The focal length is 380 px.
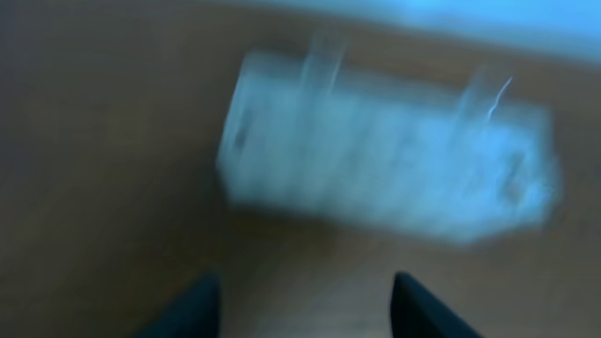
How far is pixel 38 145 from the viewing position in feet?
0.933

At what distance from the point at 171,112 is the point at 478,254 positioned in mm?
262

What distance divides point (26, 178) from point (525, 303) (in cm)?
37.6

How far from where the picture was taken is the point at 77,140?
28.8 cm

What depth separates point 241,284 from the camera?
0.262m

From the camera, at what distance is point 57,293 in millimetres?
252

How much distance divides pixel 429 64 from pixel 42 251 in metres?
0.341

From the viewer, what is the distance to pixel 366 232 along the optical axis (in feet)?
0.923

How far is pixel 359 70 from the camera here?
0.327 metres

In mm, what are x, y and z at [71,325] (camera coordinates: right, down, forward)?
(-149, 102, 246)

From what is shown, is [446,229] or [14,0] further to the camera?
[14,0]

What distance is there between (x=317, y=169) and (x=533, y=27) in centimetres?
25.6

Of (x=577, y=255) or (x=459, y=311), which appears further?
(x=577, y=255)

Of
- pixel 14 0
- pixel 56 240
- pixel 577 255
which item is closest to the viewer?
pixel 56 240

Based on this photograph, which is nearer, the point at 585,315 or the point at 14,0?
the point at 585,315

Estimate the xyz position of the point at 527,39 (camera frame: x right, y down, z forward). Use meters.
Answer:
(0.220, -0.125, 0.356)

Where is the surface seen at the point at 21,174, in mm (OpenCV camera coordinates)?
(-206, 4, 276)

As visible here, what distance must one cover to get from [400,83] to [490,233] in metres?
0.142

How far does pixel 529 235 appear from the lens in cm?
29.0

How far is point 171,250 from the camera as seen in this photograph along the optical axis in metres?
0.266

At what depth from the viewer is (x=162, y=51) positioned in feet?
1.047

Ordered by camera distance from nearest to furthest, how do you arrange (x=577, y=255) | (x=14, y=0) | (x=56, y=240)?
(x=56, y=240) → (x=577, y=255) → (x=14, y=0)

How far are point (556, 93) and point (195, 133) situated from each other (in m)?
0.322
